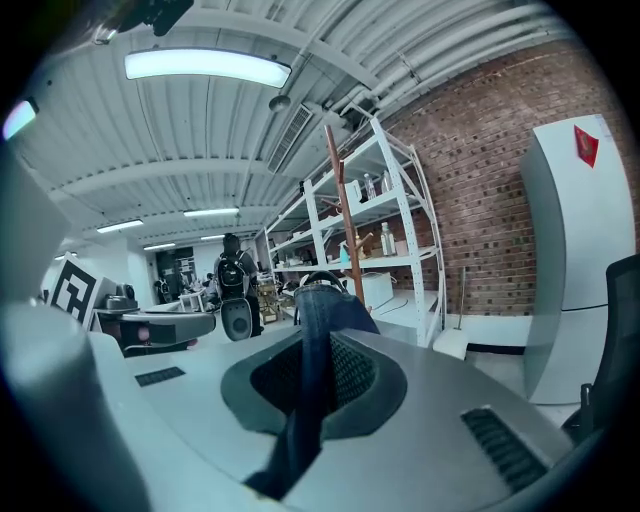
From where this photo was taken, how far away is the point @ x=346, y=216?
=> It's 0.59 metres away.
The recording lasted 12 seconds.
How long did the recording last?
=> 12 seconds.
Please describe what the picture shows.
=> The picture shows a fisheye view of an indoor workspace with shelving, a refrigerator-like cabinet, a person standing in the background and a dark strap-like object in the foreground.
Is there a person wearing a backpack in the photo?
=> Yes, there is.
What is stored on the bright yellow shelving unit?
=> The shelving unit is white rather than yellow, and it holds bottles and other items.
